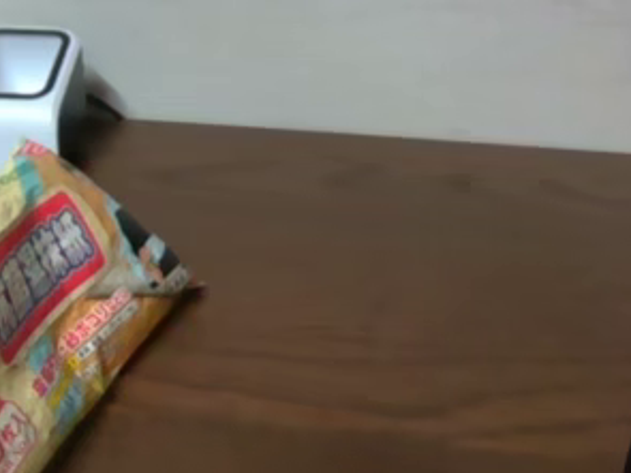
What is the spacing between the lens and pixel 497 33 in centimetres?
57.8

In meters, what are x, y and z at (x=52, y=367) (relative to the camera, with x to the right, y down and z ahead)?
(-0.111, 0.055, 0.283)

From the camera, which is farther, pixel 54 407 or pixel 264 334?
pixel 264 334

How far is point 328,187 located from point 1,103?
0.244 meters

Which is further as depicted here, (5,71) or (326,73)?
(326,73)

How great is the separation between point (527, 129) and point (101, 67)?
37.7 centimetres

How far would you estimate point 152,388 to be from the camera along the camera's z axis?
0.335 metres

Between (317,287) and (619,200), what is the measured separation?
265 millimetres

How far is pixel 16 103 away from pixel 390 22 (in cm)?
30.2

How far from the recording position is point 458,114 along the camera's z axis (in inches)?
24.22

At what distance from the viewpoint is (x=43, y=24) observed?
580 millimetres

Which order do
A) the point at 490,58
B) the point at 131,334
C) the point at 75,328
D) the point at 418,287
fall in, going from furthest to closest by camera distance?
1. the point at 490,58
2. the point at 418,287
3. the point at 131,334
4. the point at 75,328

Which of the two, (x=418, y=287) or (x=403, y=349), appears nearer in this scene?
(x=403, y=349)

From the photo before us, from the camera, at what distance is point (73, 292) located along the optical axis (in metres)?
0.308

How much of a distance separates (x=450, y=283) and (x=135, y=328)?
0.195 meters

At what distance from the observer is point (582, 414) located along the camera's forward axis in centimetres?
34.3

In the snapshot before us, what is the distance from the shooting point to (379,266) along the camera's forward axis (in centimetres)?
44.2

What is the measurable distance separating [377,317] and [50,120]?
26.4 cm

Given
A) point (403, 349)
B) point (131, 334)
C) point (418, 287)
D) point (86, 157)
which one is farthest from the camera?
point (86, 157)

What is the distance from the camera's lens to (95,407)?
1.052ft

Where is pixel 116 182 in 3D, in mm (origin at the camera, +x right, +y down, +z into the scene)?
(-151, -40, 514)

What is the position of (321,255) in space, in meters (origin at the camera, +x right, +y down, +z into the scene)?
(0.003, 0.012, 0.447)

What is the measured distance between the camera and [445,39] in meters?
0.582
